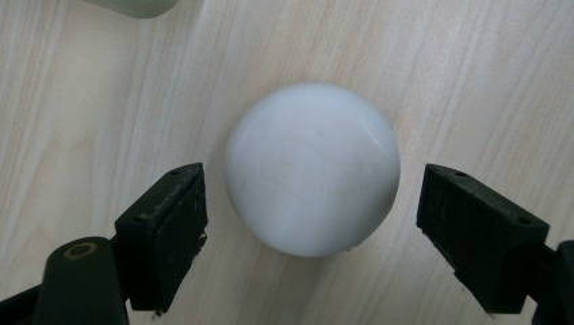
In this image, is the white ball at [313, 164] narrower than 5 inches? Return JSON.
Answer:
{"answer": true}
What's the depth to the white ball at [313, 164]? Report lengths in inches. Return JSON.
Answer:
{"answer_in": 4.0}
